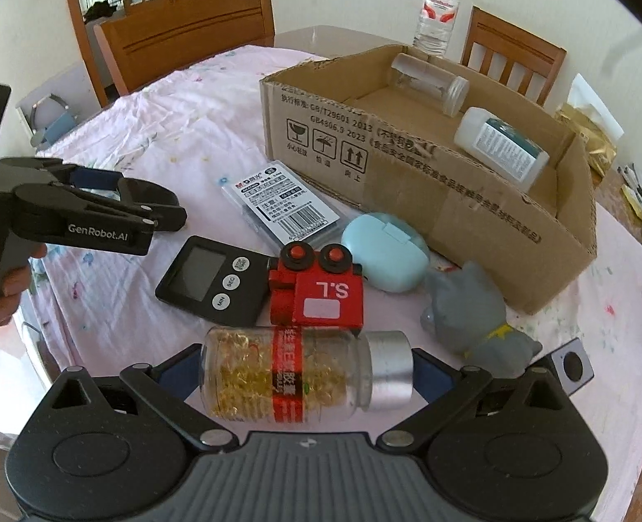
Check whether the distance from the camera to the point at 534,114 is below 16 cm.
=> no
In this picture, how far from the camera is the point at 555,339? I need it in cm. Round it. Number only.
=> 17
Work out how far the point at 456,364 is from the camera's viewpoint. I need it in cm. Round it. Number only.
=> 16
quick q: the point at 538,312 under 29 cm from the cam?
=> yes
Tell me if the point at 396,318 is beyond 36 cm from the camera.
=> no
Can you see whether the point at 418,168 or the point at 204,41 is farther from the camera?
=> point at 204,41
